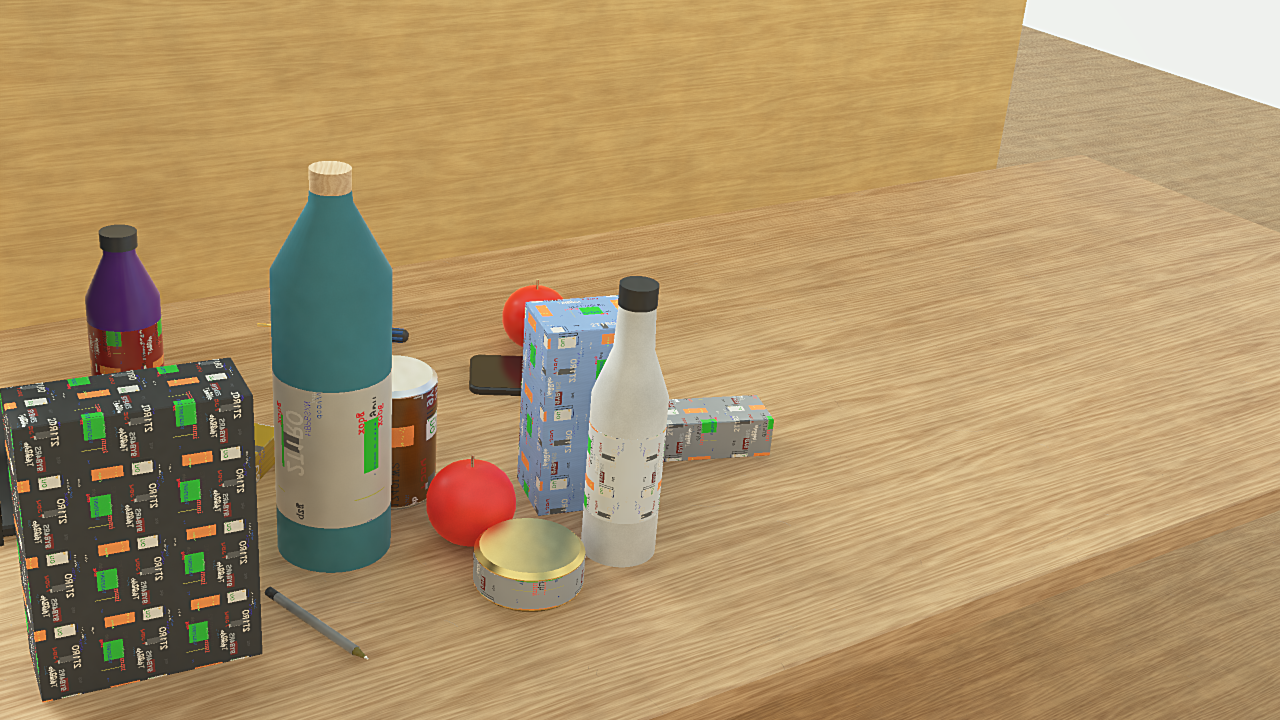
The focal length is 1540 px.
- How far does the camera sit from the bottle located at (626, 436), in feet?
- 3.8 feet
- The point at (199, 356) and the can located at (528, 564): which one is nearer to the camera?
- the can located at (528, 564)
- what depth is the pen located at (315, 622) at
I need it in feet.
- 3.6 feet
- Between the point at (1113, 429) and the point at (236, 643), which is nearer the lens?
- the point at (236, 643)
